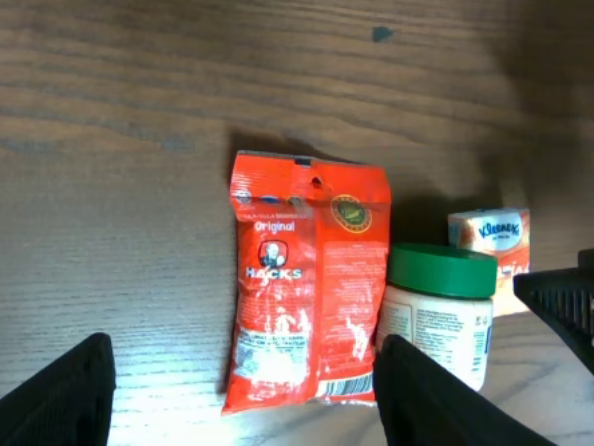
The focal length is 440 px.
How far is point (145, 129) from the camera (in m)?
0.265
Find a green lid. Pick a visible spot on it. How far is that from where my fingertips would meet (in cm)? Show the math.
Where the fingertips would meet: pixel (237, 359), depth ≈ 9.5 cm
Green lid: pixel (442, 271), depth ≈ 25.3 cm
Forward = object depth − fingertip depth = 25.3 − 9.5 = 15.8 cm
Right of the fingertips ≈ 11.8 cm
Down from the fingertips ≈ 0.5 cm
Straight-line distance = √(forward² + right² + down²) = √(15.8² + 11.8² + 0.5²) = 19.7 cm
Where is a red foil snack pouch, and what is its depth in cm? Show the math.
Pixel: (311, 204)
Edge pixels: (304, 402), (311, 158)
Span in pixels = √((311 − 304)² + (402 − 158)²) = 244 px
True span ≈ 15.3 cm
Depth = focal length × true span ÷ span in pixels = 440 × 15.3 ÷ 244 = 27.6 cm
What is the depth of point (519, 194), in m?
0.332
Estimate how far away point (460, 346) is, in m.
0.247
